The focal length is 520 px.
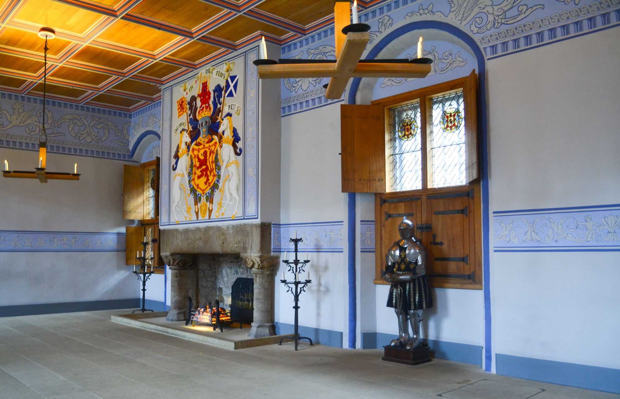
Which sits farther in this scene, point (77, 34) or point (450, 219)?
point (77, 34)

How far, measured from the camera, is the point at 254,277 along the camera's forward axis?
778 centimetres

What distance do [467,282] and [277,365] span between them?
7.57 feet

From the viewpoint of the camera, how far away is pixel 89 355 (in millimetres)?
6230

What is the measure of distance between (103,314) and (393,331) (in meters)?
6.45

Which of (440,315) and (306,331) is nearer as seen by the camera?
(440,315)

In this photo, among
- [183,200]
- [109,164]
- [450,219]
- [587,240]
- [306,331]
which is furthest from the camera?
[109,164]

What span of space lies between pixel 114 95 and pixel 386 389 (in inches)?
338

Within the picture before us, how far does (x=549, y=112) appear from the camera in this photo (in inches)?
198

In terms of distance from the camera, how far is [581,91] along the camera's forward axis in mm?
4812

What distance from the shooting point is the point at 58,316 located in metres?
10.0

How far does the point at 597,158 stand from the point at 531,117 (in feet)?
2.47

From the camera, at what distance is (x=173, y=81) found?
9.37 meters

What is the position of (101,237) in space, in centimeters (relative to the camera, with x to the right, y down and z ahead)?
(-457, 84, 1135)

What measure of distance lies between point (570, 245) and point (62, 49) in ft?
25.5

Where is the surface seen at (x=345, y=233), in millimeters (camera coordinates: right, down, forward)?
(470, 450, 6789)

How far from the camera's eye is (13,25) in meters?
7.29

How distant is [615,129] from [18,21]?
7513mm

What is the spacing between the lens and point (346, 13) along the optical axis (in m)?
3.07

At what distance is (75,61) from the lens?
878 cm

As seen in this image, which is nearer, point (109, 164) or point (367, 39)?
point (367, 39)

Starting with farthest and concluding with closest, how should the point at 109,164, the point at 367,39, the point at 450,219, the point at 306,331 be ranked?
1. the point at 109,164
2. the point at 306,331
3. the point at 450,219
4. the point at 367,39

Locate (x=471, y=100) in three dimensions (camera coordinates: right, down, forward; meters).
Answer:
(1.71, -1.05, 5.49)
